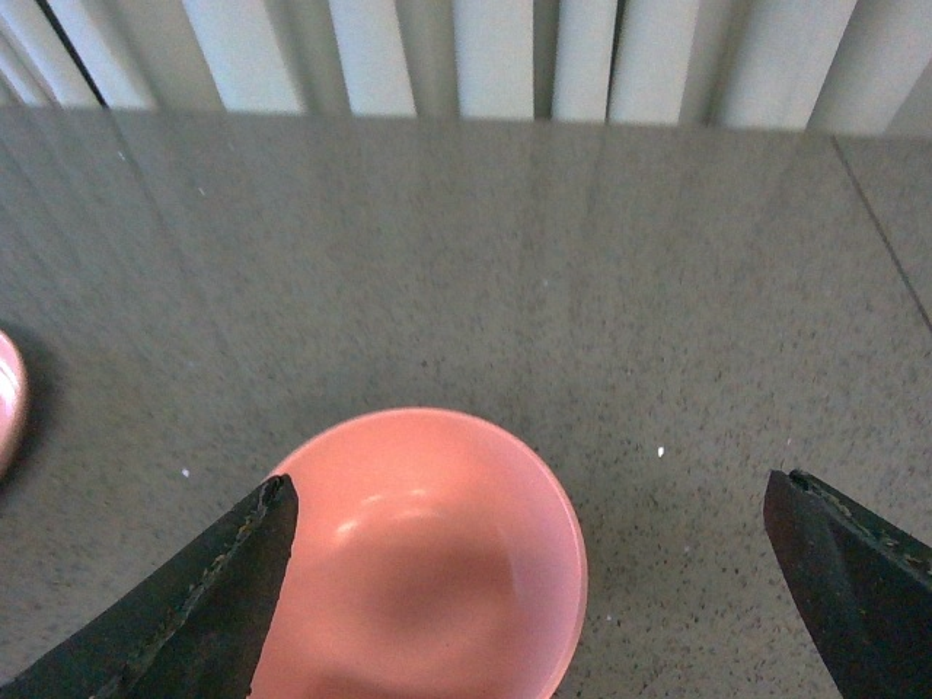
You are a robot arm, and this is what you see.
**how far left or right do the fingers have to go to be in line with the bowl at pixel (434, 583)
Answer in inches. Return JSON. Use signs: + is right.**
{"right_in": -0.9}

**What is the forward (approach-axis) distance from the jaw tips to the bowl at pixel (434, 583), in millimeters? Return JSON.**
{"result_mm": 101}

